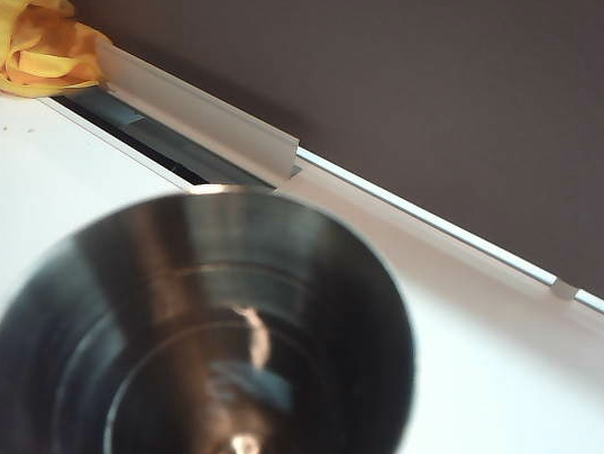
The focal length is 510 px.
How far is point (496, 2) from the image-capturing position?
41.2 centimetres

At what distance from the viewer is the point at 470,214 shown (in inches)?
20.84

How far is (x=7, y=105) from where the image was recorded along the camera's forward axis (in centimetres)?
66.6

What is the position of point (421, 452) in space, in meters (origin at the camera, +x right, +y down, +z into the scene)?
(0.088, 0.166, 0.379)

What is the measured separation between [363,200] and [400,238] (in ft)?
0.235

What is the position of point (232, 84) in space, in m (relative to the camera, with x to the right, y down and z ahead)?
(-0.086, -0.178, 0.639)

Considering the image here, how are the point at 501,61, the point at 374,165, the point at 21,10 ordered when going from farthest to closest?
the point at 21,10
the point at 374,165
the point at 501,61

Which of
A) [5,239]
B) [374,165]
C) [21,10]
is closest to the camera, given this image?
[5,239]

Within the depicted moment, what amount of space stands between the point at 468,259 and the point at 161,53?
0.477 meters

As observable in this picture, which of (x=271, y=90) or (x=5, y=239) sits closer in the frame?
(x=5, y=239)

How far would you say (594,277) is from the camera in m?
0.483

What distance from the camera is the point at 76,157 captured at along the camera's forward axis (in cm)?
59.9

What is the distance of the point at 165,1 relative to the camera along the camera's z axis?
0.632m

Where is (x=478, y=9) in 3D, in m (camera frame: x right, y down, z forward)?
(0.145, -0.178, 0.423)

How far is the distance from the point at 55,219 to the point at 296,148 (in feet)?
0.881

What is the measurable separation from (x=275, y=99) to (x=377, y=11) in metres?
0.174

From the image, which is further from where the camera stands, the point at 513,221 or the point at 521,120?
the point at 513,221

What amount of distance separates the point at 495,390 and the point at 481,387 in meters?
0.012

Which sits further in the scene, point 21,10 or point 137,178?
point 21,10

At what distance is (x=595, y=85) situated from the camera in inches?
15.73

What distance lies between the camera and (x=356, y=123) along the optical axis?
0.555 m

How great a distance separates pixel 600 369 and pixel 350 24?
1.282 ft

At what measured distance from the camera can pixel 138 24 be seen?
686mm
